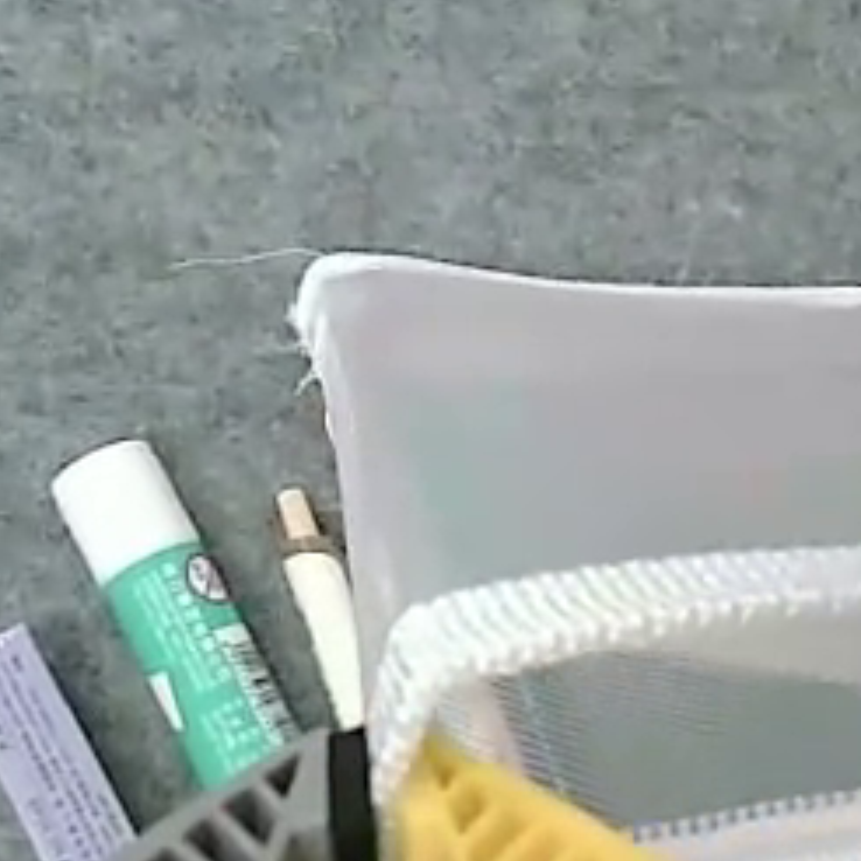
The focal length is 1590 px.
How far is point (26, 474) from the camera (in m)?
0.294
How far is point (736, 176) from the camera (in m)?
0.346
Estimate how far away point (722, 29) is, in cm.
35.7
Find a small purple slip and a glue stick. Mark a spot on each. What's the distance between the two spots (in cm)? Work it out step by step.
Small purple slip: at (40, 761), depth ≈ 26.5 cm
Glue stick: at (180, 628), depth ≈ 27.4 cm
Offset in the image plane ≈ 3.0 cm
Depth offset = 27.4 - 26.5 = 0.9 cm
Total distance = √(offset in the image plane² + depth offset²) = √(3.0² + 0.9²) = 3.1 cm
